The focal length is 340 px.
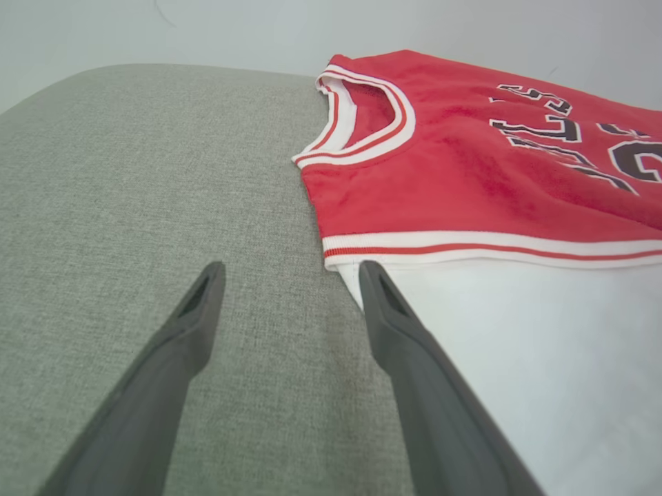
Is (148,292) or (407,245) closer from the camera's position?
(148,292)

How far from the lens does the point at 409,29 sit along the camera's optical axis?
1.471 feet

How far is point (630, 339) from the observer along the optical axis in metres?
0.145

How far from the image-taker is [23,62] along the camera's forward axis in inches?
17.65

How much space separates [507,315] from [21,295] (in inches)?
7.97

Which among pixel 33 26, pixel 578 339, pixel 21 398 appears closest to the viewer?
pixel 21 398

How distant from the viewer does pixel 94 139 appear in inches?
7.92

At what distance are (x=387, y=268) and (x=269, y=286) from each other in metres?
0.053

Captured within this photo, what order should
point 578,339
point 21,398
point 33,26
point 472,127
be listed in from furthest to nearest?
point 33,26 → point 472,127 → point 578,339 → point 21,398

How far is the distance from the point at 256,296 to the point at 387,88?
0.204 metres

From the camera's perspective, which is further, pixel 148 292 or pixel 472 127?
pixel 472 127

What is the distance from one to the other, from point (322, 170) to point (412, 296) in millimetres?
84

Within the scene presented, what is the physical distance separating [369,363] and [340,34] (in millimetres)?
460

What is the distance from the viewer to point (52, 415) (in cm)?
9.5

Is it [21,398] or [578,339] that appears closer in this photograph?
[21,398]

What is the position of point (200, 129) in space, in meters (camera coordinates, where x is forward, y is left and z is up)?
(0.219, 0.088, 0.081)

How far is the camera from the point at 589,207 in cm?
18.0

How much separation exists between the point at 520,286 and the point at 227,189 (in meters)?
0.148

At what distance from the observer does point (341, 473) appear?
0.101 meters

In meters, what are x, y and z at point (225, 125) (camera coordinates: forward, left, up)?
(0.224, 0.073, 0.084)

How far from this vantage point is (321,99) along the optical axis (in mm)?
275

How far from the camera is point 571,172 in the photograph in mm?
190

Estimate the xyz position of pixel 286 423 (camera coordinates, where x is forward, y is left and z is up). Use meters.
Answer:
(0.107, 0.015, -0.058)
